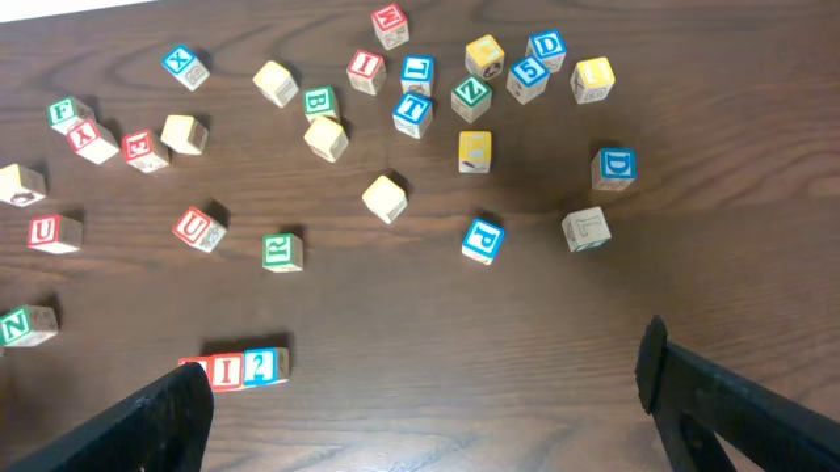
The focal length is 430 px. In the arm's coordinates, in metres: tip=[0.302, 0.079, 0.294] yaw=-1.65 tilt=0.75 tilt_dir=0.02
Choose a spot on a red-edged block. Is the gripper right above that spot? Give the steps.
Red-edged block: pixel (229, 362)
Spot straight below the gripper: (446, 379)
Offset right in the image: about -0.191 m
Offset up in the image: about 0.012 m
Image right, in the arm's axes = (cos(yaw), sin(yaw)) = (cos(-1.65), sin(-1.65)) = (-0.079, -0.997)
Image up, in the arm's axes = (-sin(yaw), cos(yaw)) = (0.997, -0.079)
Move = offset right * image right + offset up * image up = -0.191 * (-0.079, -0.997) + 0.012 * (0.997, -0.079) = (0.027, 0.189) m
Goal = tip + move = (0.302, 0.079) + (0.027, 0.189) = (0.329, 0.268) m
Length of the move = sqrt(0.027^2 + 0.189^2) = 0.191 m
Lined up (within 0.02 m)? 0.191 >= 0.02, so no
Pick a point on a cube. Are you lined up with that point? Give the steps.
Cube: pixel (587, 235)
Spot straight below the gripper: (446, 379)
Offset right in the image: about 0.126 m
Offset up in the image: about 0.122 m
Image right, in the arm's axes = (cos(yaw), sin(yaw)) = (cos(-1.65), sin(-1.65)) = (-0.079, -0.997)
Image up, in the arm's axes = (-sin(yaw), cos(yaw)) = (0.997, -0.079)
Move = offset right * image right + offset up * image up = 0.126 * (-0.079, -0.997) + 0.122 * (0.997, -0.079) = (0.112, -0.135) m
Goal = tip + move = (0.302, 0.079) + (0.112, -0.135) = (0.414, -0.056) m
Length of the move = sqrt(0.112^2 + (-0.135)^2) = 0.175 m
Lined up (within 0.02 m)? 0.175 >= 0.02, so no
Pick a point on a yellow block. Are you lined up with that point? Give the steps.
Yellow block: pixel (486, 51)
Spot straight below the gripper: (446, 379)
Offset right in the image: about 0.045 m
Offset up in the image: about 0.320 m
Image right, in the arm's axes = (cos(yaw), sin(yaw)) = (cos(-1.65), sin(-1.65)) = (-0.079, -0.997)
Image up, in the arm's axes = (-sin(yaw), cos(yaw)) = (0.997, -0.079)
Move = offset right * image right + offset up * image up = 0.045 * (-0.079, -0.997) + 0.320 * (0.997, -0.079) = (0.315, -0.070) m
Goal = tip + move = (0.302, 0.079) + (0.315, -0.070) = (0.617, 0.009) m
Length of the move = sqrt(0.315^2 + (-0.070)^2) = 0.323 m
Lined up (within 0.02 m)? 0.323 >= 0.02, so no
